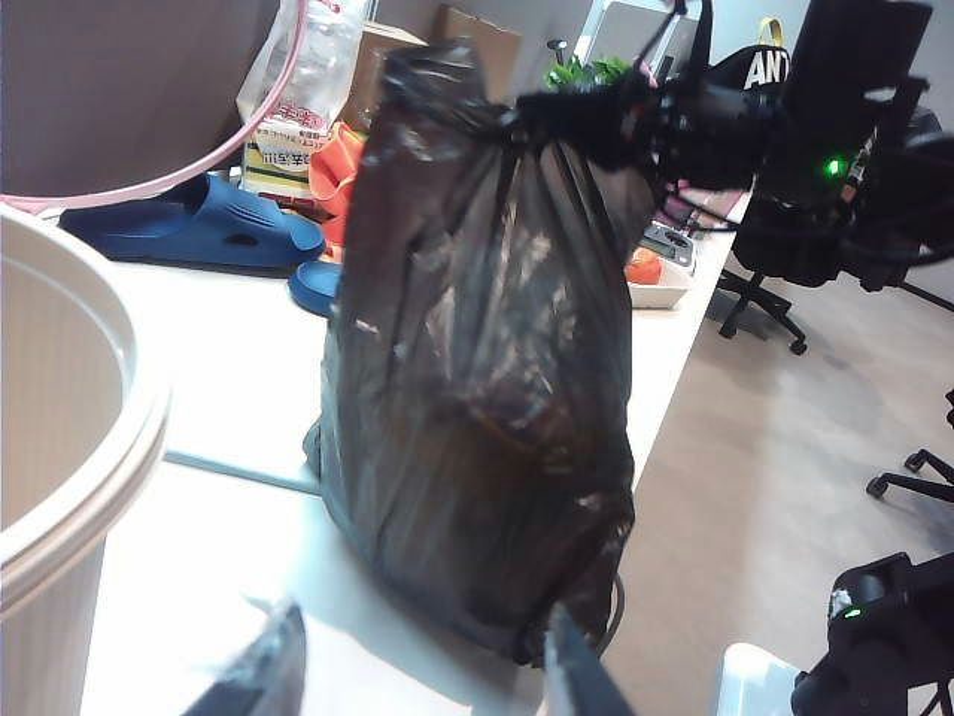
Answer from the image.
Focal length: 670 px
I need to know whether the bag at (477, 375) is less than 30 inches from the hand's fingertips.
yes
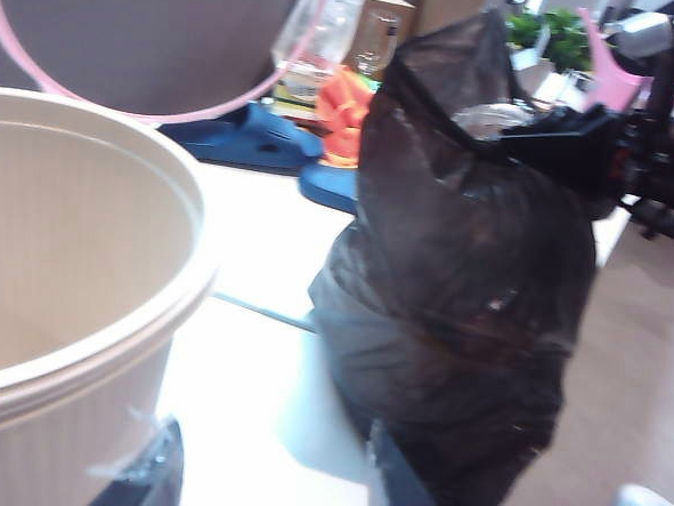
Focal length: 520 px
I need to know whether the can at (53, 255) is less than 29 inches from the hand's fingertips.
yes
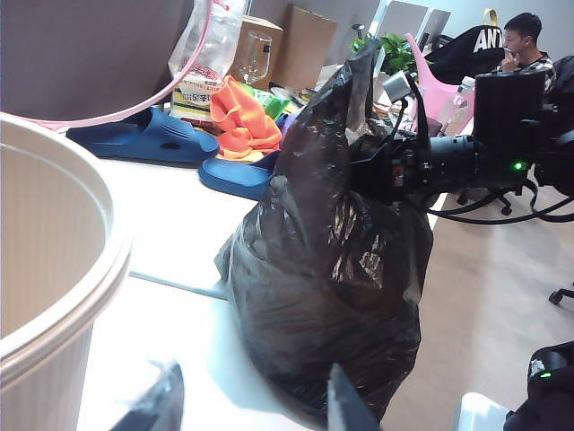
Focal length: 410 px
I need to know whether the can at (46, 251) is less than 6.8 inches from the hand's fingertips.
no
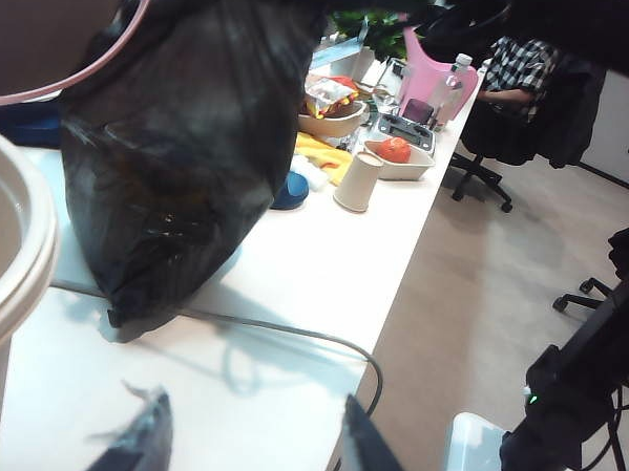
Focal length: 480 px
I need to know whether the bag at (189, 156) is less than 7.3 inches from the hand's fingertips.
no
